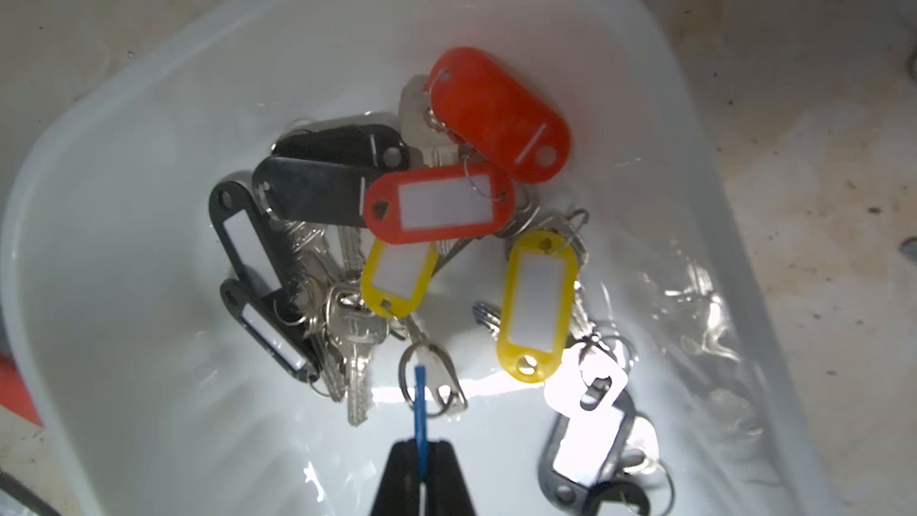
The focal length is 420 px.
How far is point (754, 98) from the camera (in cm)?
12.4
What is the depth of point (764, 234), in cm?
12.8
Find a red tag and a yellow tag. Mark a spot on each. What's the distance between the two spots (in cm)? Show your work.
Red tag: at (484, 105), depth: about 11.9 cm
Yellow tag: at (542, 268), depth: about 13.2 cm
Gap in the image plane: about 4.9 cm
Depth gap = 13.2 - 11.9 = 1.3 cm
Straight-line distance = sqrt(gap in the image plane^2 + depth gap^2) = sqrt(4.9^2 + 1.3^2) = 5.1 cm
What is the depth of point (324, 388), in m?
0.159
